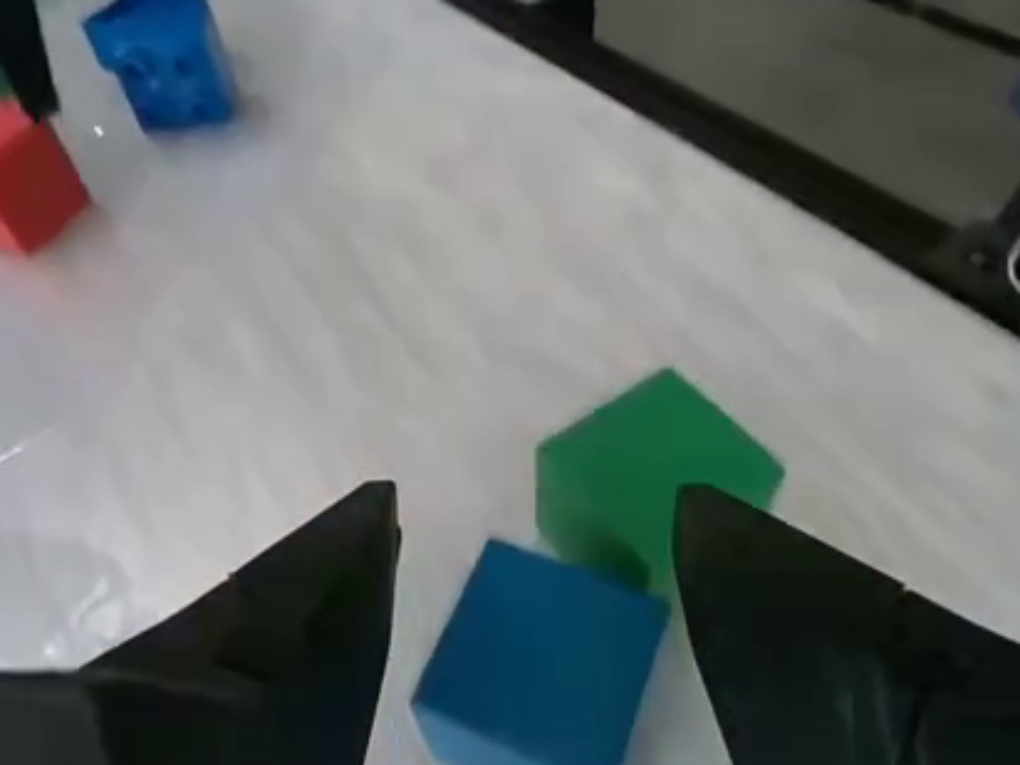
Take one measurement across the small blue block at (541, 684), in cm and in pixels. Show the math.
Actual size ≈ 3.0 cm
Edge pixels: (438, 650), (635, 716)
Size in pixels = √((635 - 438)² + (716 - 650)²) = 208 px
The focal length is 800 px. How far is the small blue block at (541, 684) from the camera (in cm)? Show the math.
Distance = focal length × actual size / size in pixels = 800 × 3.0 / 208 = 11.5 cm
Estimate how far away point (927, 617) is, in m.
0.067
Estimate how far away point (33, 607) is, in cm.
16.4
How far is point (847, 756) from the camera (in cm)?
6.6
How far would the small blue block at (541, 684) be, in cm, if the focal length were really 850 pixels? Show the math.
Distance = focal length × actual size / size in pixels = 850 × 3.0 / 208 = 12.3 cm
